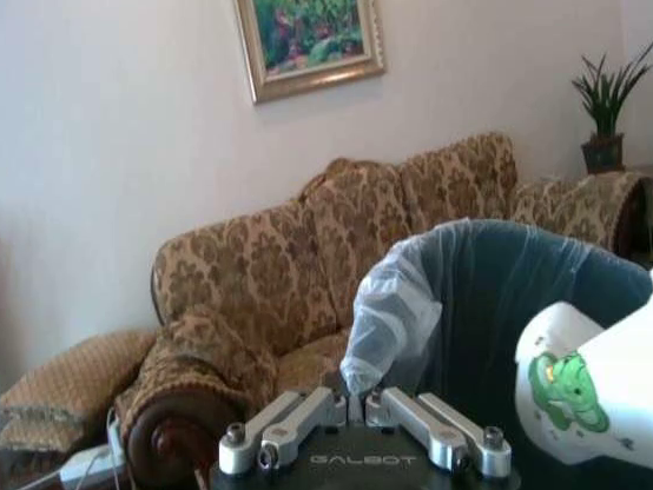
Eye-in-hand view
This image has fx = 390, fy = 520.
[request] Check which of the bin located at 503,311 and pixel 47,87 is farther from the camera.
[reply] pixel 47,87
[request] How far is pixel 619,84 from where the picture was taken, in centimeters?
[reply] 262 centimeters
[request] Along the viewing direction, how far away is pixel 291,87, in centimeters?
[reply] 212 centimeters
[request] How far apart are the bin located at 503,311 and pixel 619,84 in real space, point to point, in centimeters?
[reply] 313 centimeters
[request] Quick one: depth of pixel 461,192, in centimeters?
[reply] 211 centimeters
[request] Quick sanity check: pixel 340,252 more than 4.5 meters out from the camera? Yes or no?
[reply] no
